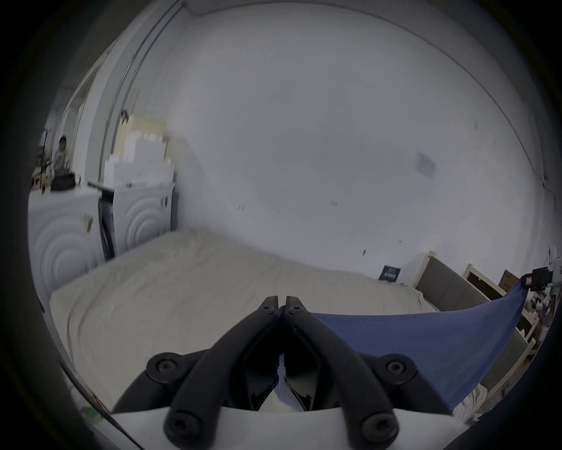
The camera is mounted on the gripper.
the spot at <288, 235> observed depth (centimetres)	119.9
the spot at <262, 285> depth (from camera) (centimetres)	80.8
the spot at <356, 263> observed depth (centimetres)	115.2
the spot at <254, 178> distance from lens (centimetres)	115.3
